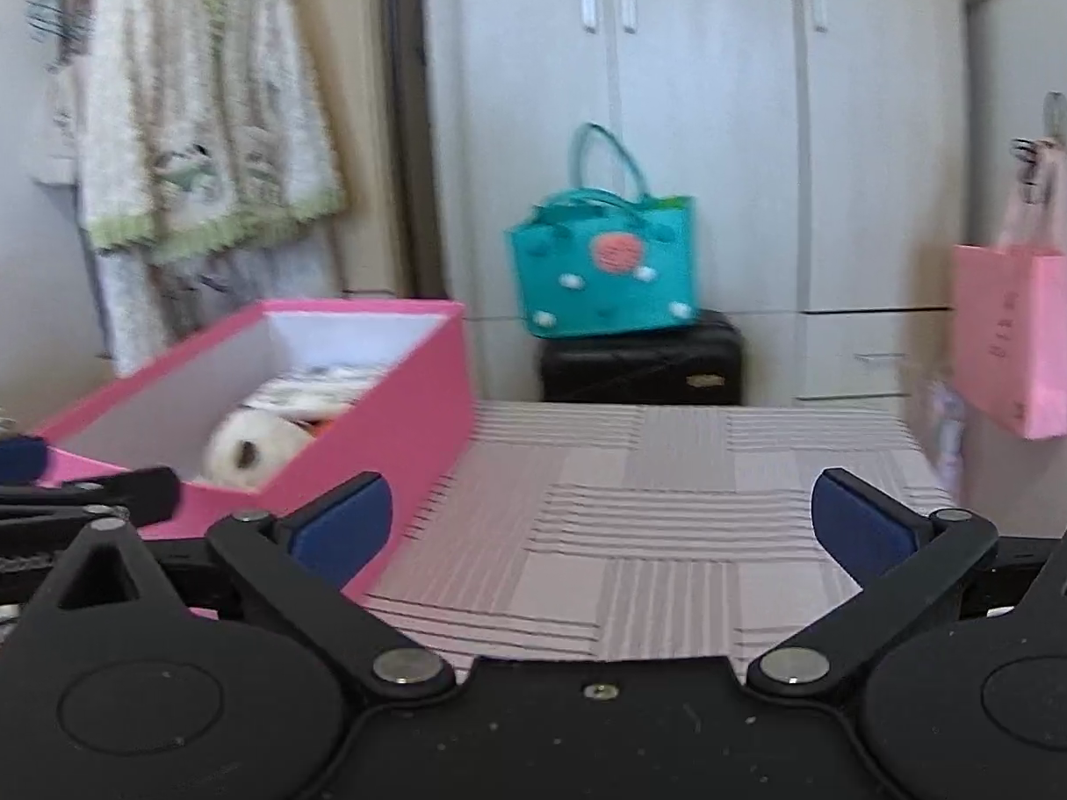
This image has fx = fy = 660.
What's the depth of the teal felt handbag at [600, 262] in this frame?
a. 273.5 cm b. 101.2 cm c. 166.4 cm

b.

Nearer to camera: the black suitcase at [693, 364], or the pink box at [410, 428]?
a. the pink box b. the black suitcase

a.

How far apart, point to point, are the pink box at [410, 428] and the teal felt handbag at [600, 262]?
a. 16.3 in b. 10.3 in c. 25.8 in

c.

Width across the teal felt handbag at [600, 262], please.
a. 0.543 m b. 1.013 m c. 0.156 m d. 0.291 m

d.

